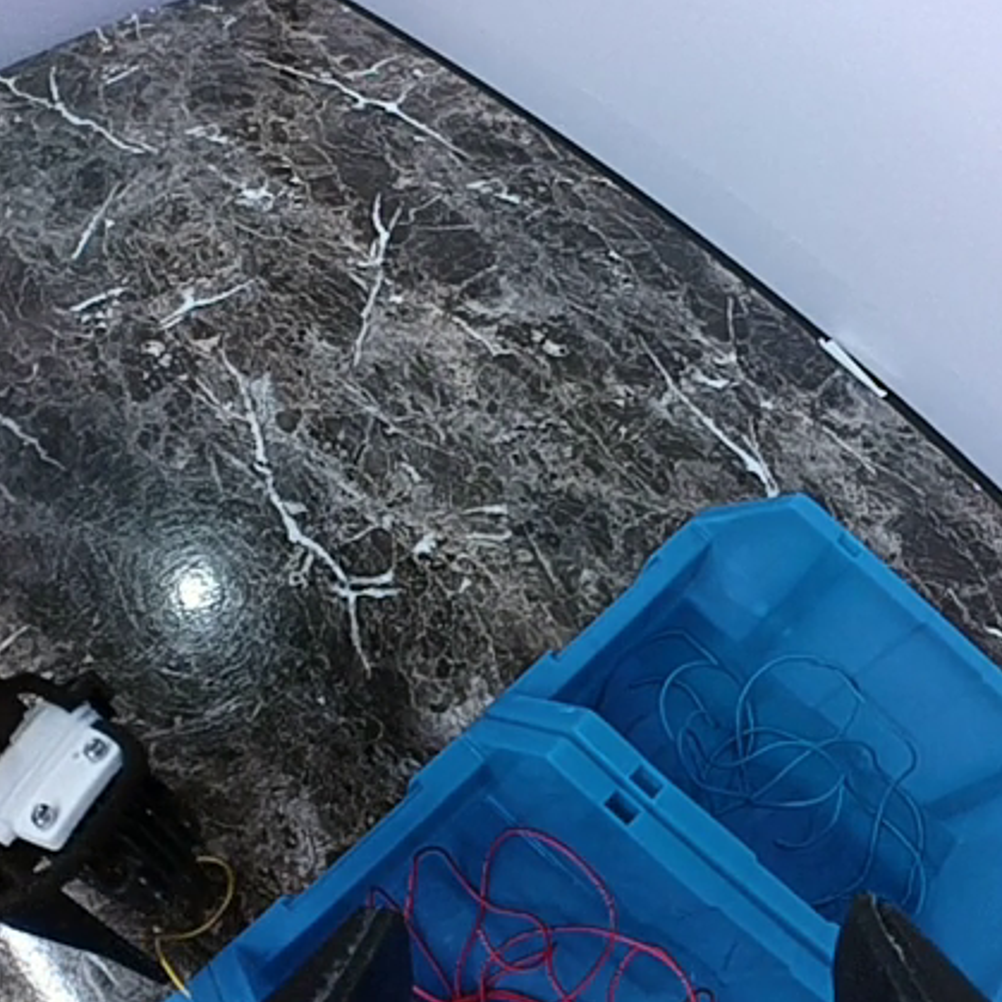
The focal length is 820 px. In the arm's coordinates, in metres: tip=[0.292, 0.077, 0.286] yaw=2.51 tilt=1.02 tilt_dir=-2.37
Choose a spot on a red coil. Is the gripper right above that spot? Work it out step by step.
Red coil: pixel (512, 986)
Where the gripper would land: (467, 969)
Error right in the image ≈ 0.021 m
Error up in the image ≈ -0.007 m
Image right, in the arm's axes = (cos(yaw), sin(yaw)) = (cos(2.51), sin(2.51)) = (-0.807, 0.590)
Image up, in the arm's axes = (-sin(yaw), cos(yaw)) = (-0.590, -0.807)
Move = error right * image right + error up * image up = 0.021 * (-0.807, 0.590) + (-0.007) * (-0.590, -0.807) = (-0.013, 0.018) m
New position = tip + move = (0.292, 0.077) + (-0.013, 0.018) = (0.279, 0.095) m
Distance to move = sqrt((-0.013)^2 + 0.018^2) = 0.022 m
Lined up (within 0.02 m)? 0.022 >= 0.02, so no
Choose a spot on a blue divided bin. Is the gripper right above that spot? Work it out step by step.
Blue divided bin: pixel (768, 663)
Where the gripper would land: (467, 969)
Error right in the image ≈ 0.142 m
Error up in the image ≈ 0.153 m
Image right, in the arm's axes = (cos(yaw), sin(yaw)) = (cos(2.51), sin(2.51)) = (-0.807, 0.590)
Image up, in the arm's axes = (-sin(yaw), cos(yaw)) = (-0.590, -0.807)
Move = error right * image right + error up * image up = 0.142 * (-0.807, 0.590) + 0.153 * (-0.590, -0.807) = (-0.205, -0.040) m
New position = tip + move = (0.292, 0.077) + (-0.205, -0.040) = (0.087, 0.037) m
Distance to move = sqrt((-0.205)^2 + (-0.040)^2) = 0.209 m
Lined up (within 0.02 m)? 0.209 >= 0.02, so no
